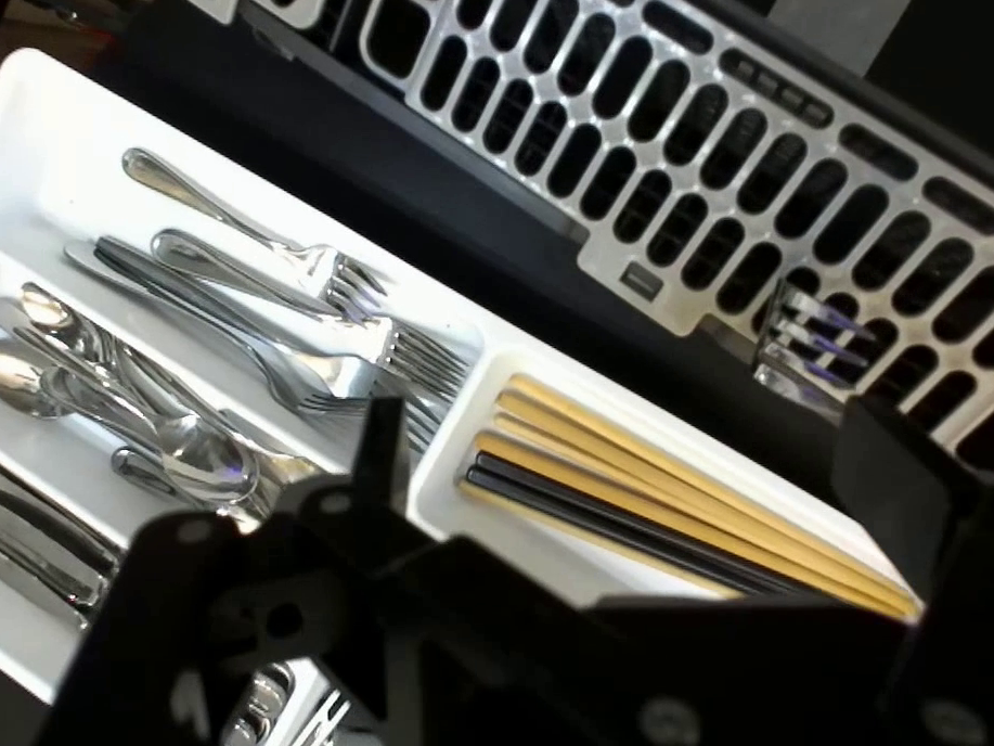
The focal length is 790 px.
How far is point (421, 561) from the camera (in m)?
0.095
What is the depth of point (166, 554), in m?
0.102
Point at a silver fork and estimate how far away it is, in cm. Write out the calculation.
Pixel: (804, 330)
Edge pixels: (786, 396), (832, 307)
Apparent size = √((832 − 786)² + (396 − 307)²) = 100 px
True size ≈ 2.8 cm
Depth = focal length × true size ÷ apparent size = 790 × 2.8 ÷ 100 = 22.1 cm
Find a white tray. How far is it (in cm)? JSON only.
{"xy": [43, 191], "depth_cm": 42.9}
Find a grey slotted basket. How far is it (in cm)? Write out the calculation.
Pixel: (732, 180)
Edge pixels: (678, 333), (826, 88)
Apparent size = √((826 − 678)² + (333 − 88)²) = 286 px
True size ≈ 7.7 cm
Depth = focal length × true size ÷ apparent size = 790 × 7.7 ÷ 286 = 21.3 cm
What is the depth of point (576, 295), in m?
0.375
